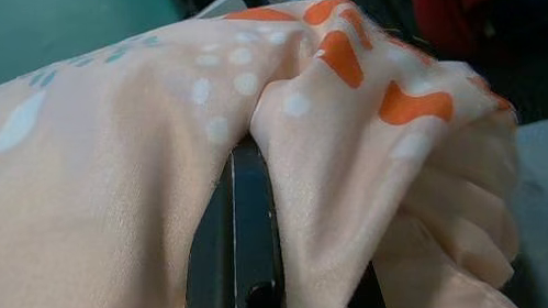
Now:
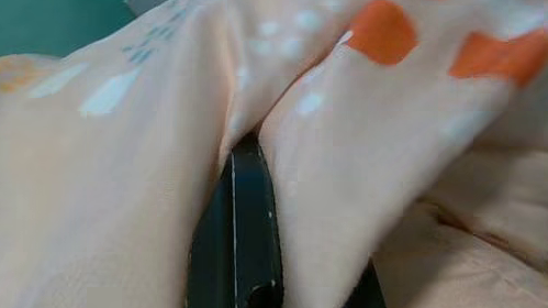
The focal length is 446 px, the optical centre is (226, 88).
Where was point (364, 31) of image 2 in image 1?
moved
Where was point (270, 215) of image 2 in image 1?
on the gripper
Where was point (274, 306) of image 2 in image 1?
on the gripper
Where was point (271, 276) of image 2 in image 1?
on the gripper
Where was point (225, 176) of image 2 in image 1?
on the gripper
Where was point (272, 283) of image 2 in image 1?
on the gripper
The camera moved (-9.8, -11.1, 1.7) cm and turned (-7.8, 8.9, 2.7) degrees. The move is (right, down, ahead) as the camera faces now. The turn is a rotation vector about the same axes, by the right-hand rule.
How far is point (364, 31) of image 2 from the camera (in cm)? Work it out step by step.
Same point in image 1: it moved, so can't triangulate
Depth by eye: about 10.7 cm
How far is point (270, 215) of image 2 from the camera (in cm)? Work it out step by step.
Same point in image 1: it moves with the camera, so can't triangulate
Depth by eye: about 7.7 cm
